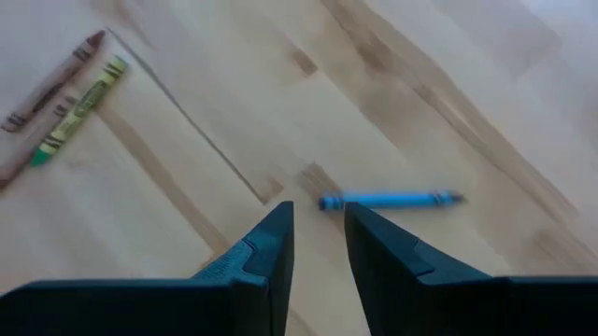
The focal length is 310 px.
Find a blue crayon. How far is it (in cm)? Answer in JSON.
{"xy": [388, 198], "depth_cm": 19.4}
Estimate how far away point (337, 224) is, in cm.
19.3
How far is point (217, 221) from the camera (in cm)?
19.6
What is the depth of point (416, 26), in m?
0.204
